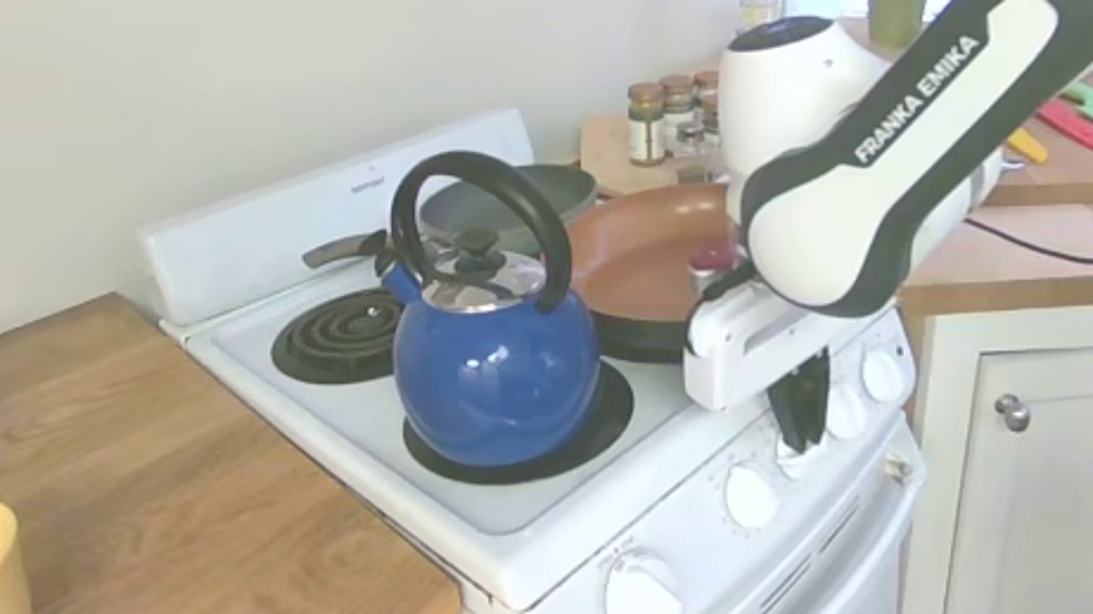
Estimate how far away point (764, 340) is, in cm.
65.6
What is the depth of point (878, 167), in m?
0.455
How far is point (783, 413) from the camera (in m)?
0.731
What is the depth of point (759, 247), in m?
0.512
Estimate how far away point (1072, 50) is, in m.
0.386
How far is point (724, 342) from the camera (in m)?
0.629
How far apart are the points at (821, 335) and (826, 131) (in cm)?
21.9
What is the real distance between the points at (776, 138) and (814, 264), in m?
0.122
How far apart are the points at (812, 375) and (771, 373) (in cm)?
6.0
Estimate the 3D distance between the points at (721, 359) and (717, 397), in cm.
3.0
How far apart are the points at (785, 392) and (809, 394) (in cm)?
2.7
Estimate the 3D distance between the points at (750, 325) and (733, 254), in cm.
5.2
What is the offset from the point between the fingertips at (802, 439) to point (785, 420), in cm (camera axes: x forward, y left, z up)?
-1.6, 1.7, 1.9
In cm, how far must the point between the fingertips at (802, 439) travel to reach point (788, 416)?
3.9
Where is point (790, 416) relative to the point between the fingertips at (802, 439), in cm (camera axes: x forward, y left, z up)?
-2.7, 1.6, 2.6
